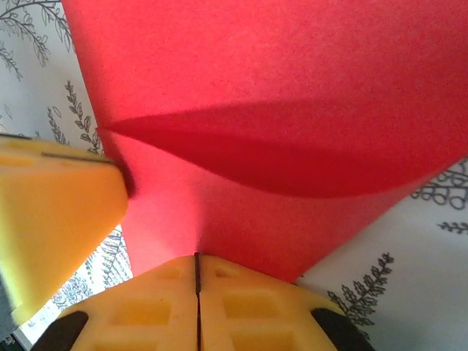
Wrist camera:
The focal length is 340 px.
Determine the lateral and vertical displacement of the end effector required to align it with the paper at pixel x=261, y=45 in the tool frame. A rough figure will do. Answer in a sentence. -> Depth aside, aligning with the paper at pixel x=261, y=45 needs a move of 1 cm right and 6 cm up.
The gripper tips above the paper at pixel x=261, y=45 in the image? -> No.
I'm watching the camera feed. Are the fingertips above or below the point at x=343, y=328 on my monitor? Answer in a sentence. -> The fingertips appear above the point at x=343, y=328 in the image.
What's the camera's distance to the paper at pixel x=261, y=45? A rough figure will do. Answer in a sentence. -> Along the camera's viewing axis, the paper at pixel x=261, y=45 is 6 cm out.
